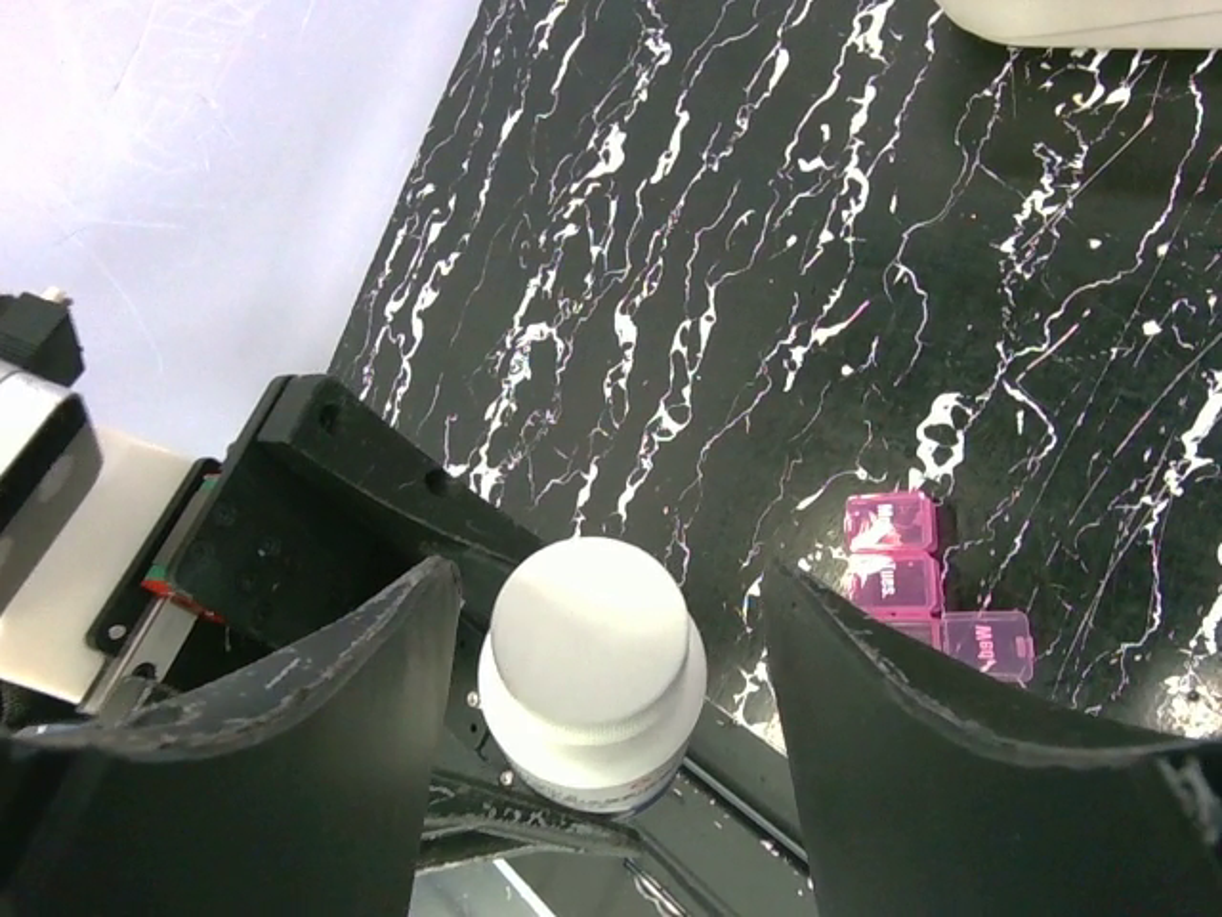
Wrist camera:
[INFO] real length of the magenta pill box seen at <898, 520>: 41 mm.
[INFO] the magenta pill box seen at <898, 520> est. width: 27 mm.
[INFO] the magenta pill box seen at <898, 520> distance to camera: 351 mm.
